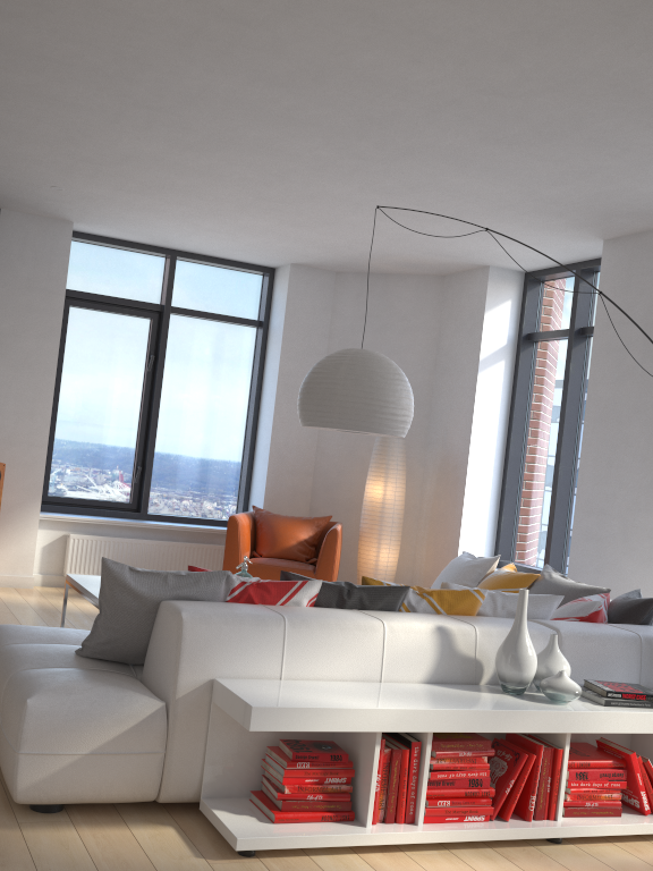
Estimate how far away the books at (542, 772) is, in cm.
378.6
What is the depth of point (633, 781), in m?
3.88
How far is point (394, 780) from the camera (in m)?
3.55
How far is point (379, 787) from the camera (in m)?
3.53
